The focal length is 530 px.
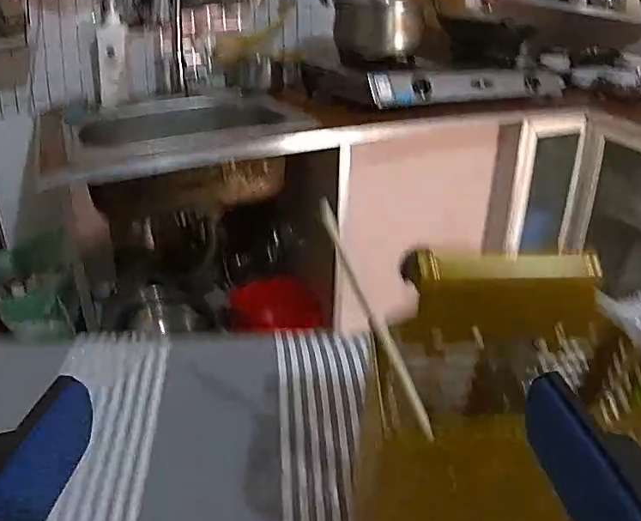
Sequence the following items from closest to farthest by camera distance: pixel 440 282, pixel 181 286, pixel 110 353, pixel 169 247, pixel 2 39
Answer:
pixel 440 282
pixel 110 353
pixel 2 39
pixel 181 286
pixel 169 247

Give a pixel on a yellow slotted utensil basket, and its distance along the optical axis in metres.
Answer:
(465, 439), 0.205 metres

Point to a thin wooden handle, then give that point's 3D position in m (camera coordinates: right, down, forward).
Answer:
(390, 350), at (0.034, 0.043, 0.251)

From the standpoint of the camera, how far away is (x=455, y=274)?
0.835ft

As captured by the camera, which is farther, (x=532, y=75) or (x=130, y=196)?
(x=532, y=75)

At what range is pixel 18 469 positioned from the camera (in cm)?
7.6

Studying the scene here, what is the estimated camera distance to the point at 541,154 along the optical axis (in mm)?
1428

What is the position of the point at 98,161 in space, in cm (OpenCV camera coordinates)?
(-39.7, -17.4, 87.8)

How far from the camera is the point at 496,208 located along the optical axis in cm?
148.8

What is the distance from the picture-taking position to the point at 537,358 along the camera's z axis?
10.82 inches

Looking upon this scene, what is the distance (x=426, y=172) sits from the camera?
1.309 metres

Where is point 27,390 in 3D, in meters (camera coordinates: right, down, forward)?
(-0.230, 0.106, 0.366)

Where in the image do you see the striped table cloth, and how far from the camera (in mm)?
(150, 510), 291 mm

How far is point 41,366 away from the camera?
1.289ft

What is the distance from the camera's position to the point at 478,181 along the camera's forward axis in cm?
142.5

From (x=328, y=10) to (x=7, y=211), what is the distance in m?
1.125

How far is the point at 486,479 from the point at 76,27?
4.623 ft

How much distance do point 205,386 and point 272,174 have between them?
78.8 cm

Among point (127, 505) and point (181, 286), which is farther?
point (181, 286)

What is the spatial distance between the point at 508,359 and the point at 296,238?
1097mm
